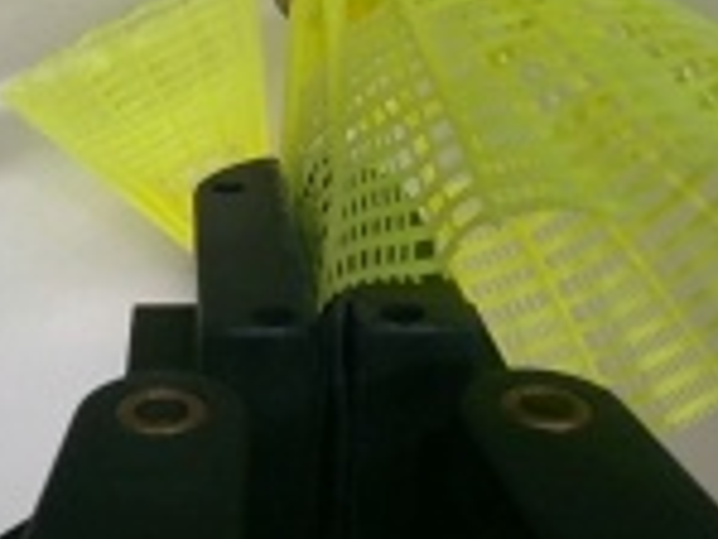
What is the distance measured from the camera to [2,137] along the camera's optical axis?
25.7 cm

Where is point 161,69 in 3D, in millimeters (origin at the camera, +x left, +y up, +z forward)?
(46, 46, 237)

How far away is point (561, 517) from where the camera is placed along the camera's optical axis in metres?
0.068

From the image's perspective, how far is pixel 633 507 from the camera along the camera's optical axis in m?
0.070

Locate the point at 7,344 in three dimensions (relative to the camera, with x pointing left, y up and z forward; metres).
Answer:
(0.088, -0.019, 0.250)

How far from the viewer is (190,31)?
9.47 inches

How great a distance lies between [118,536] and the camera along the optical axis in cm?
6.3

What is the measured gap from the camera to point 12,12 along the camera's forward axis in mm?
256

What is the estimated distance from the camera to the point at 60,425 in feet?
0.819

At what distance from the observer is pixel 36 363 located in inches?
9.87

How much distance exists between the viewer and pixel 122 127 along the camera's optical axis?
0.236 meters

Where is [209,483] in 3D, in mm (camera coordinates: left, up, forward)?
(10, -14, 69)
